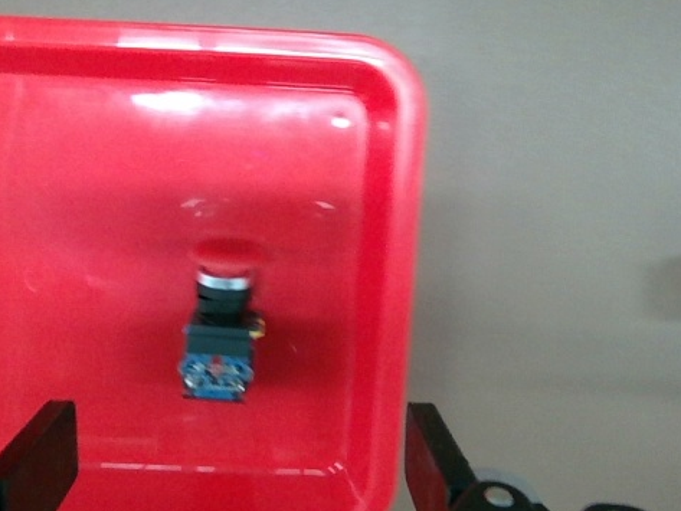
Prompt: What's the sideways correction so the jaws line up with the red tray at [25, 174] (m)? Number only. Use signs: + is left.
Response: +0.122

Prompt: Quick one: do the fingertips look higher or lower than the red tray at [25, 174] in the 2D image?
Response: lower

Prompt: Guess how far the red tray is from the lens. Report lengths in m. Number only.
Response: 0.291

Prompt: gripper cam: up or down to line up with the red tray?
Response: up

